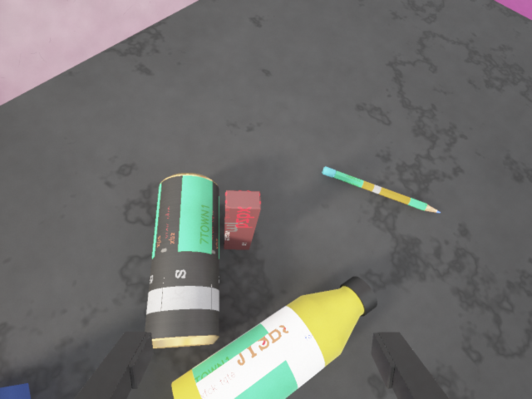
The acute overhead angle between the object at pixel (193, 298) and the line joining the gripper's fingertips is 86°.
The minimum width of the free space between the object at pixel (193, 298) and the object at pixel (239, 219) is 0.5 cm.
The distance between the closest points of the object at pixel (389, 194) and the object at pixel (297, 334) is 10.9 cm.
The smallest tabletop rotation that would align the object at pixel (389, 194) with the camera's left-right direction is 19°.
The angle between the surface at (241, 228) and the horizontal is 90°.
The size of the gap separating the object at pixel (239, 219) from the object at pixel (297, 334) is 6.1 cm.
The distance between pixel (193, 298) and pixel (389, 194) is 23.1 cm.
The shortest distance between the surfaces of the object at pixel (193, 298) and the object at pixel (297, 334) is 0.6 cm.
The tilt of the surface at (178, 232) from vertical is 81°.
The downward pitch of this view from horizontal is 62°.
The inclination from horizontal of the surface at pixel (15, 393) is 90°.
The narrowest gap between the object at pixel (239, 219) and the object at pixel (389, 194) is 11.0 cm.
